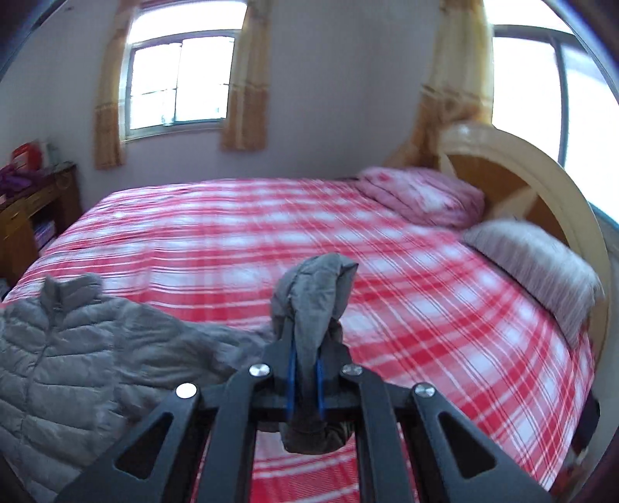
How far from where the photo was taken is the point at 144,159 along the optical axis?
160.5 cm

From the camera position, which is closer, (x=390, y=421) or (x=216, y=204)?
(x=390, y=421)

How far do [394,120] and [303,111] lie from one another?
30.99 inches

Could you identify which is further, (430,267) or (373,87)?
(373,87)

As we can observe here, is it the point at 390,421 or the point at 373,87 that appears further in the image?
the point at 373,87

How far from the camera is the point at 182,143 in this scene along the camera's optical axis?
1658 millimetres

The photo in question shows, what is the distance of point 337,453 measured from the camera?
0.205 metres

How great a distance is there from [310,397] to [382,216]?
2.941ft

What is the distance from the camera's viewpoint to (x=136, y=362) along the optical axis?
0.633ft

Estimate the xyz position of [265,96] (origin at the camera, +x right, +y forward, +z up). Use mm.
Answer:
(-300, 1582, 1374)

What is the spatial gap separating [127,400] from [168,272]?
0.355m

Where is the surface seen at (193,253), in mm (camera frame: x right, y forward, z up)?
(-271, 550, 26)

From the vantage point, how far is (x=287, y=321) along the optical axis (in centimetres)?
9.8

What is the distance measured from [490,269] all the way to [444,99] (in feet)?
3.364

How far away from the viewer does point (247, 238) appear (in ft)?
2.093

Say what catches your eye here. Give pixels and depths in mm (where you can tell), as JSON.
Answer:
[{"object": "striped pillow", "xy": [537, 267]}, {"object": "pink folded blanket", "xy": [421, 193], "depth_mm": 867}, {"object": "wooden headboard", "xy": [541, 185]}]

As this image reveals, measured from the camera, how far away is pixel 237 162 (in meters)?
1.878

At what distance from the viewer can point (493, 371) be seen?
286 millimetres
